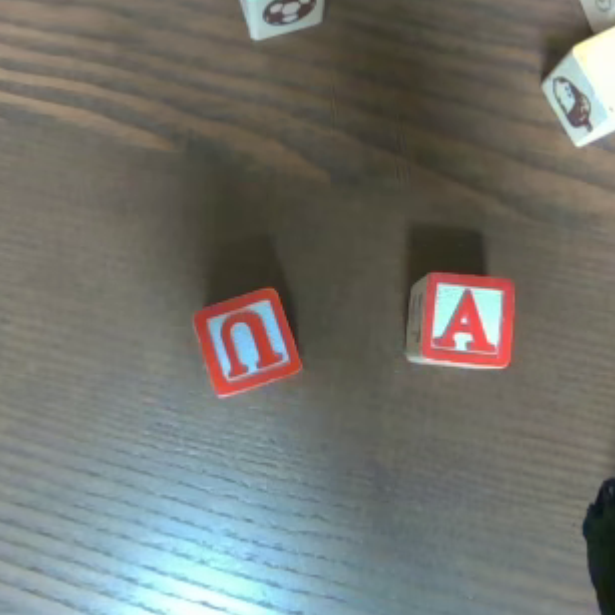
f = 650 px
(1) Hey, how wide's the block at (241, 325)? (in centimeters) Round it.
Solution: 3 cm.
